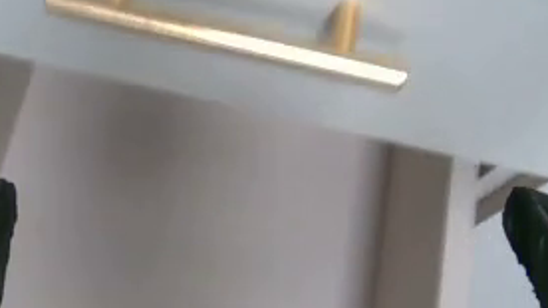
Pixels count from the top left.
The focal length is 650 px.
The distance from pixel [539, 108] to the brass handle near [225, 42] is 189 millimeters.
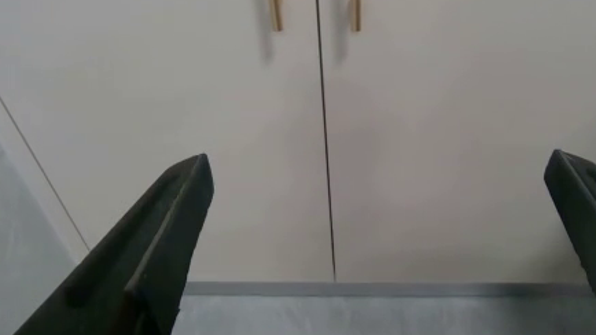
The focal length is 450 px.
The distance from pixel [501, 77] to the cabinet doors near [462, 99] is 53 millimeters.
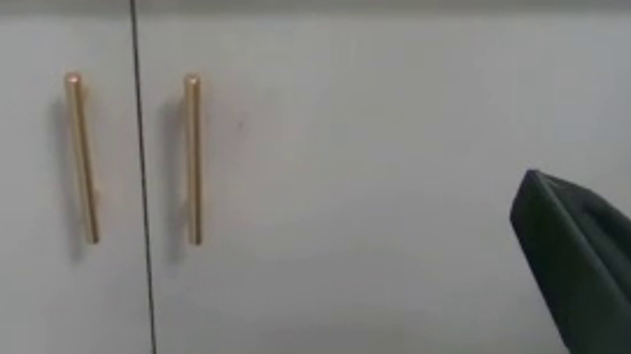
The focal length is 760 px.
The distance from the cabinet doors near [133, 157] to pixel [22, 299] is 195 millimeters.
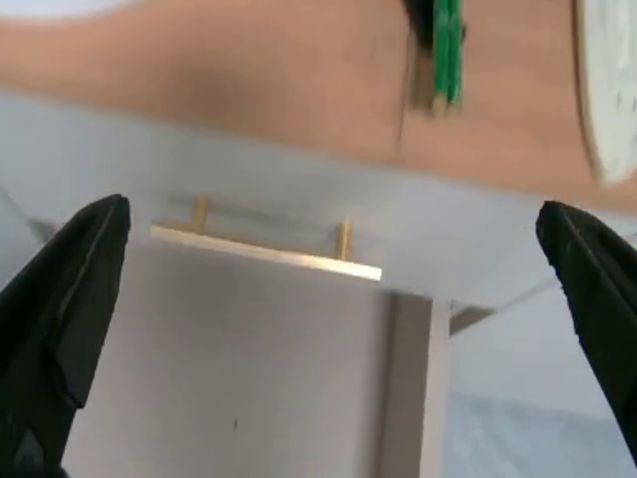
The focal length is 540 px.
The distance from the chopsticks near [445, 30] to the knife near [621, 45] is 99 millimeters.
